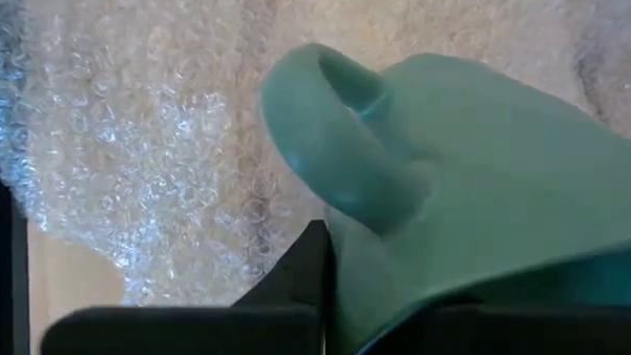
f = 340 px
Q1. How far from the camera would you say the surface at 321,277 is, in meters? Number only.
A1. 0.07

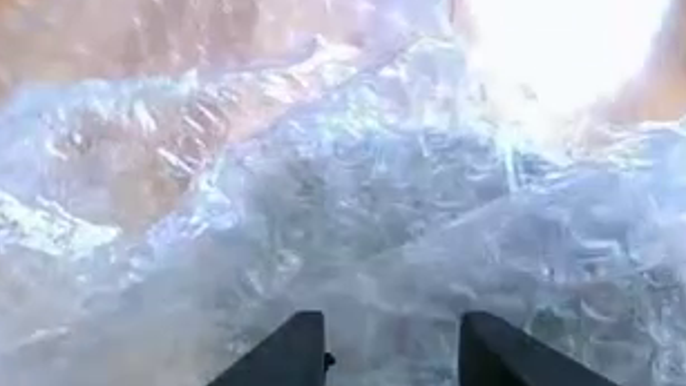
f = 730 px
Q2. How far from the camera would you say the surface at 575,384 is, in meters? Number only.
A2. 0.08

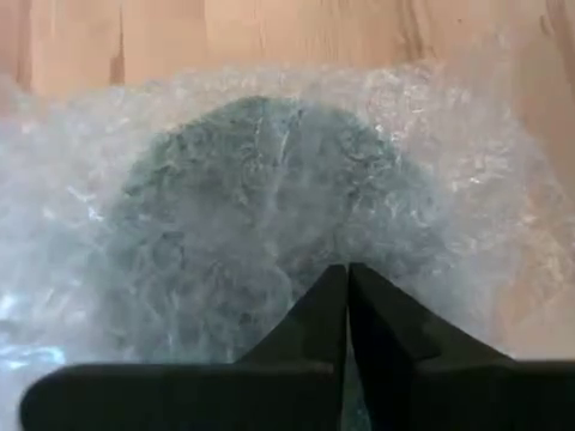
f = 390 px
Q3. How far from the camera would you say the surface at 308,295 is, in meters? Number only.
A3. 0.08

